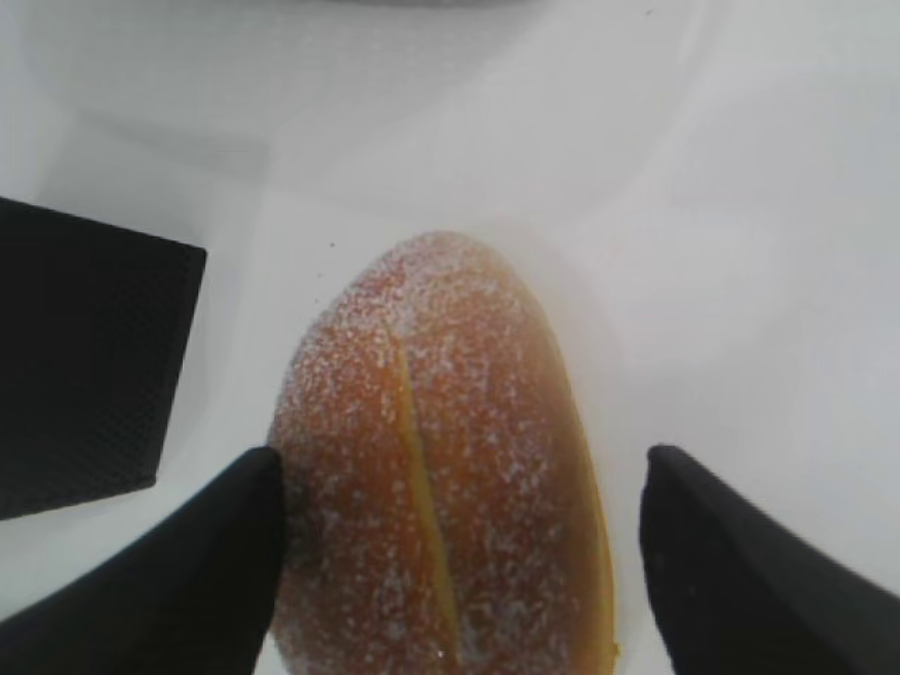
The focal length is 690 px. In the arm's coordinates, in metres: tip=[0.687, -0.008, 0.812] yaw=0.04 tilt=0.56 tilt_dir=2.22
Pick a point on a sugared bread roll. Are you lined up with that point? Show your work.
Sugared bread roll: pixel (438, 492)
Where the gripper would land: (464, 496)
Gap right in the image ≈ 0.001 m
Gap up in the image ≈ 0.004 m
Image right, in the arm's axes = (cos(yaw), sin(yaw)) = (cos(0.04), sin(0.04)) = (0.999, 0.040)
Image up, in the arm's axes = (-sin(yaw), cos(yaw)) = (-0.040, 0.999)
Move = gap right × image right + gap up × image up = 0.001 × (0.999, 0.040) + 0.004 × (-0.040, 0.999) = (0.001, 0.004) m
New position = tip + move = (0.687, -0.008) + (0.001, 0.004) = (0.688, -0.004) m
Distance to move = √(0.001² + 0.004²) = 0.004 m
Lined up (within 0.02 m)? 0.004 < 0.02, so yes
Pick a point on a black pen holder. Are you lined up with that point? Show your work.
Black pen holder: pixel (71, 353)
Where the gripper would land: (464, 496)
Gap right in the image ≈ -0.105 m
Gap up in the image ≈ 0.025 m
Image right, in the arm's axes = (cos(yaw), sin(yaw)) = (cos(0.04), sin(0.04)) = (0.999, 0.040)
Image up, in the arm's axes = (-sin(yaw), cos(yaw)) = (-0.040, 0.999)
Move = gap right × image right + gap up × image up = -0.105 × (0.999, 0.040) + 0.025 × (-0.040, 0.999) = (-0.106, 0.021) m
New position = tip + move = (0.687, -0.008) + (-0.106, 0.021) = (0.581, 0.013) m
Distance to move = √((-0.106)² + 0.021²) = 0.108 m
Lined up (within 0.02 m)? 0.108 ≥ 0.02, so no
